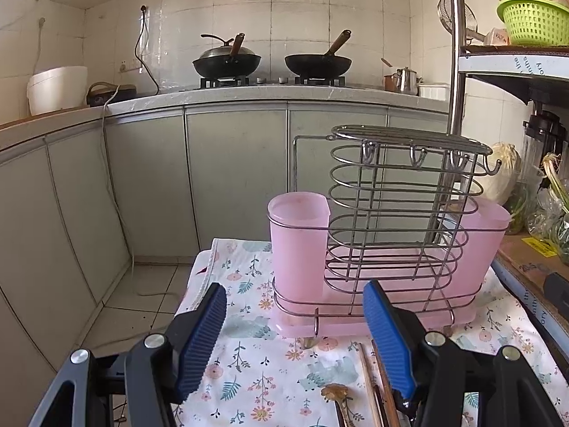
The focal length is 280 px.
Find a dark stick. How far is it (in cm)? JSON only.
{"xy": [342, 426], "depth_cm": 20.6}
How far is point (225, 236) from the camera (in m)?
1.18
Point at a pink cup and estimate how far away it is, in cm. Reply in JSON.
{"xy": [297, 250], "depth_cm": 26.2}
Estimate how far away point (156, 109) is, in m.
0.92
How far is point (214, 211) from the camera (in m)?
1.12
